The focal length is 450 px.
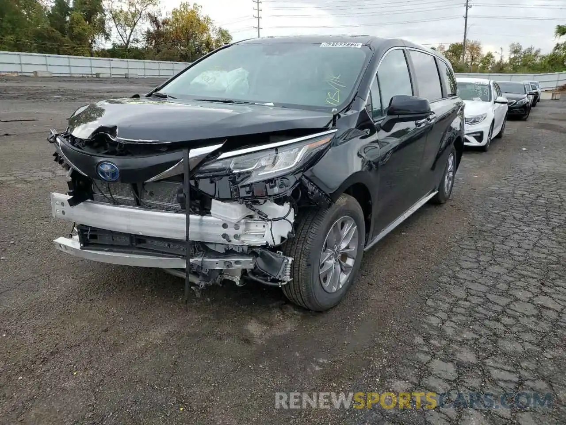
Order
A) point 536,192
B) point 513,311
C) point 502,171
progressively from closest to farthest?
point 513,311
point 536,192
point 502,171

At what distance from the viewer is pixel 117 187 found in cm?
293

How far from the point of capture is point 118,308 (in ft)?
10.7

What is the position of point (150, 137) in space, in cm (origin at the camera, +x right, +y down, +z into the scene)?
(-79, -44, 267)

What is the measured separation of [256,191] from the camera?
2551 millimetres

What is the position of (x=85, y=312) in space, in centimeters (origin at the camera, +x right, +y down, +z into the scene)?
(-140, 71, 319)

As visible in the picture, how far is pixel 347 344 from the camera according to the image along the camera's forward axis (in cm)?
297

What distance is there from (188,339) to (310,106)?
6.17 ft

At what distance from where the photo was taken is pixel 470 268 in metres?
4.21

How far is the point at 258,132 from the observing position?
2.68 m

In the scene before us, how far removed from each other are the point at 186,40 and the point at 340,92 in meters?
68.8

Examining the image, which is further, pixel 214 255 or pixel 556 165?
pixel 556 165

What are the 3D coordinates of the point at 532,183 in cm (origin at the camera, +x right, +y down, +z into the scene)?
(419, -48, 758)

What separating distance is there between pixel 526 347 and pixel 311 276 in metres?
1.50

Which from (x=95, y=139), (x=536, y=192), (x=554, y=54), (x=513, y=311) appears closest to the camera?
(x=95, y=139)

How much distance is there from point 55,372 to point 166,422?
2.63ft

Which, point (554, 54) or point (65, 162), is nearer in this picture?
point (65, 162)

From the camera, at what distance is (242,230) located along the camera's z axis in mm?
2617

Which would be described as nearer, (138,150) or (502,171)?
(138,150)

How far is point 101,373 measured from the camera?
8.54ft

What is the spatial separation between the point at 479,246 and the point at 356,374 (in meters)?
2.69

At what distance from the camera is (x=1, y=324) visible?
119 inches

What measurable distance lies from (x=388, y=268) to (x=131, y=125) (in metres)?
2.58
